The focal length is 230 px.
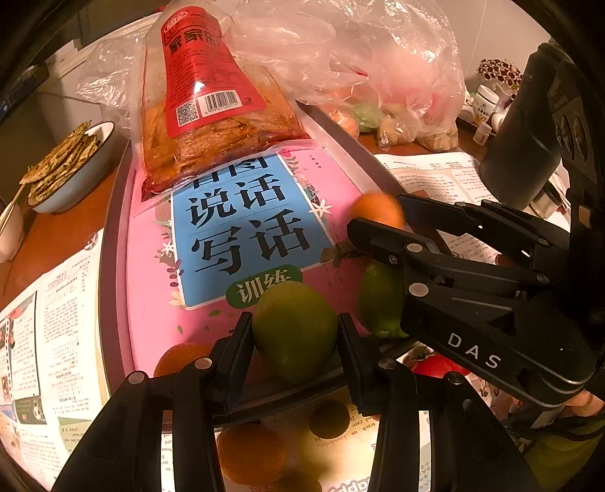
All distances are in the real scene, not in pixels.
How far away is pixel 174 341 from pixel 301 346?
9.1 cm

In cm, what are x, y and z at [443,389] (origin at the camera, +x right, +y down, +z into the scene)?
(5.1, 4.6, 6.1)

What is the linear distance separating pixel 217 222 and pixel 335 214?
9.5 cm

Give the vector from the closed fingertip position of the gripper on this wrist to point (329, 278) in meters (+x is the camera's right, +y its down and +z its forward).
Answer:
(0.021, -0.021, 0.024)

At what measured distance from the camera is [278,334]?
9.4cm

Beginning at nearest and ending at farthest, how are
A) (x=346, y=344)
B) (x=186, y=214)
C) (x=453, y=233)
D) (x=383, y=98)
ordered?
(x=346, y=344) → (x=453, y=233) → (x=186, y=214) → (x=383, y=98)

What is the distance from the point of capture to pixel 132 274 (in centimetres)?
15.0

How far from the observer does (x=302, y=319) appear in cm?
9.7

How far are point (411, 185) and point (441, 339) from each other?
7.79 inches

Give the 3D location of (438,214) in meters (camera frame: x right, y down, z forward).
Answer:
(0.090, -0.029, 0.129)

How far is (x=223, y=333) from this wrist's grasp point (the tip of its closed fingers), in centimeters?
4.8

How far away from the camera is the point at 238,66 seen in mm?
180

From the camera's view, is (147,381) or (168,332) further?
(168,332)

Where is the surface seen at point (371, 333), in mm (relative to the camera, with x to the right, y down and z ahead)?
(43, 44, 127)

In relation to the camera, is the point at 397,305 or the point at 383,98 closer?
the point at 397,305

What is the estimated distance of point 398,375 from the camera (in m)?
0.069

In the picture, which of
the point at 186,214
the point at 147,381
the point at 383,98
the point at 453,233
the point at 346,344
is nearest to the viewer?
the point at 147,381

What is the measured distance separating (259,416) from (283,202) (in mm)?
155

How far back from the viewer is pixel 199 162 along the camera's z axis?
18.9 cm

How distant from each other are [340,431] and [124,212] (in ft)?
0.804

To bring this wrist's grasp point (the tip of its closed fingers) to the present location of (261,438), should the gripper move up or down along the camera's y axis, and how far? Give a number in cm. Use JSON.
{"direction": "down", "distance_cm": 5.6}

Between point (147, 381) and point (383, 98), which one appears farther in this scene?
point (383, 98)

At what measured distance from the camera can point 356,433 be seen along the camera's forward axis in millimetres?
112

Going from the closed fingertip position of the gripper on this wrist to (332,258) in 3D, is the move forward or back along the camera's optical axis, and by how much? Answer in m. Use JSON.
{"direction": "forward", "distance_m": 0.032}

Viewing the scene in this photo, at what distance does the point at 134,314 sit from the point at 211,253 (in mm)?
75

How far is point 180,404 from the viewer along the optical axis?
53mm

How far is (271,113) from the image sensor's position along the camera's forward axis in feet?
0.649
